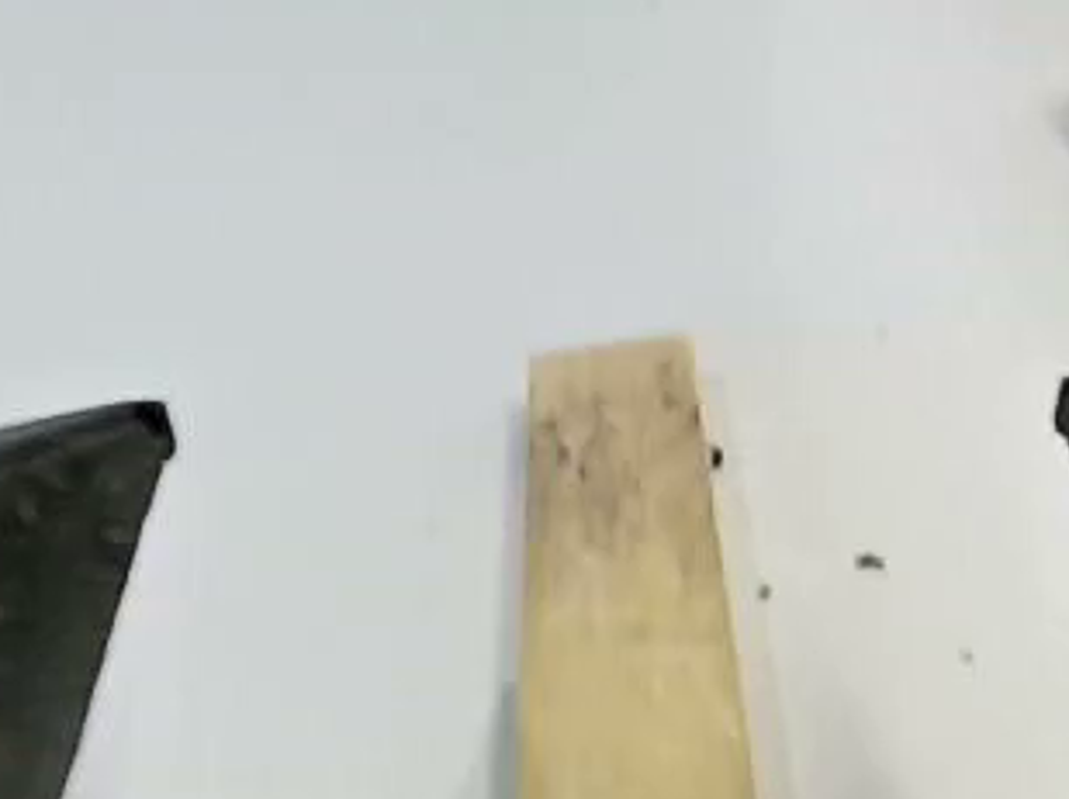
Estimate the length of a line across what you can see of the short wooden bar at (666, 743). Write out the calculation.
True size ~ 2.7 cm
Endpoints: (520, 743), (752, 743)
Apparent size = 752 - 520 = 232 px
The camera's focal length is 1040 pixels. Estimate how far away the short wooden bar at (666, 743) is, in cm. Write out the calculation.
Distance from the camera = focal length * true size / apparent size = 1040 * 2.7 / 232 = 12.1 cm
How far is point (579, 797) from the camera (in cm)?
11.9
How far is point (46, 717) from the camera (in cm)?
7.7
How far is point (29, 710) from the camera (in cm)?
7.5
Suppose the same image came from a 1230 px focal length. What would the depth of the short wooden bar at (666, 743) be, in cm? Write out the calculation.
Distance from the camera = focal length * true size / apparent size = 1230 * 2.7 / 232 = 14.3 cm
